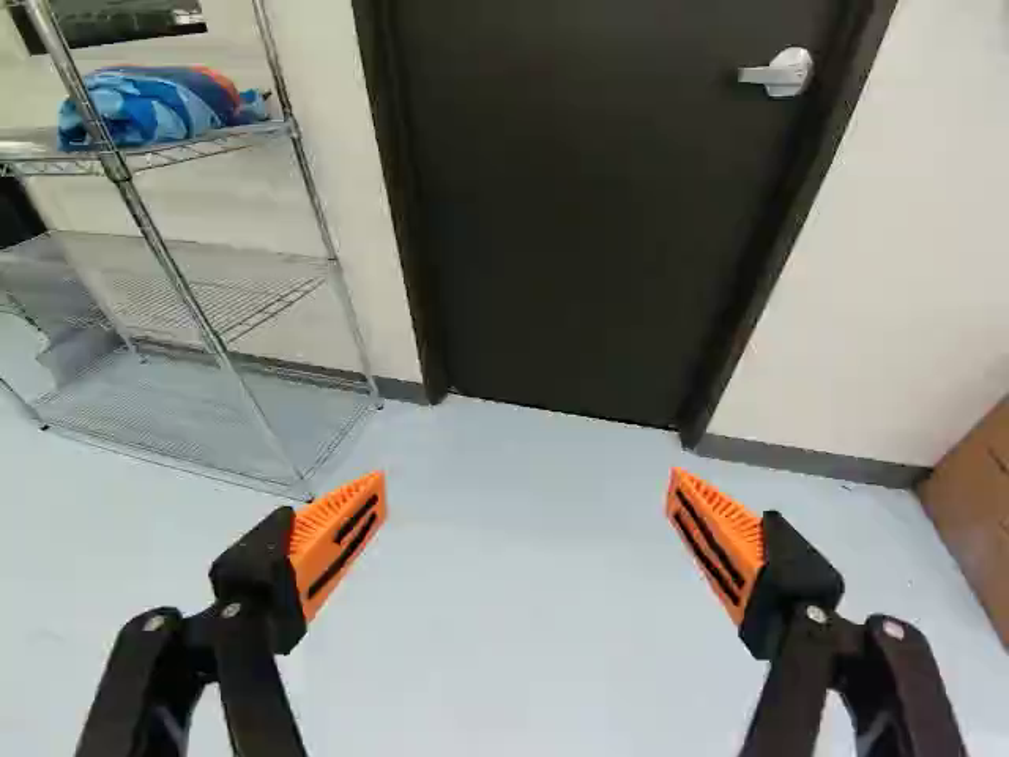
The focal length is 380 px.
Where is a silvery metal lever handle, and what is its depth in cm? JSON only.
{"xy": [785, 78], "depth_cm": 68.5}
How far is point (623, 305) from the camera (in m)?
1.087
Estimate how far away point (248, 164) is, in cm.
91.4
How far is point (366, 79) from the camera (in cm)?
75.3
